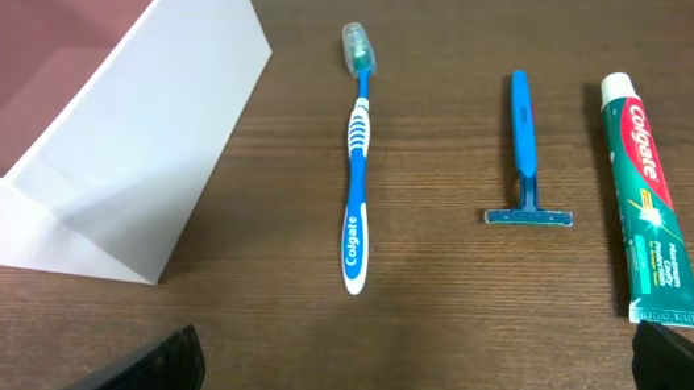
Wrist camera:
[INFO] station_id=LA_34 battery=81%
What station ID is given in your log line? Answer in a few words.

LA_34

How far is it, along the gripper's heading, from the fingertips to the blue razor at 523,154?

145 millimeters.

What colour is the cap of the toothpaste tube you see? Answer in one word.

White

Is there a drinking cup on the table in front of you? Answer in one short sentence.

No, there is no drinking cup on the table.

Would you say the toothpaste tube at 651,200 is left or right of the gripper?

Right.

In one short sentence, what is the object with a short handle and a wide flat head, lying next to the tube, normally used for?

It is a razor, used for shaving hair.

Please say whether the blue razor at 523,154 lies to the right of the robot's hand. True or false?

True.

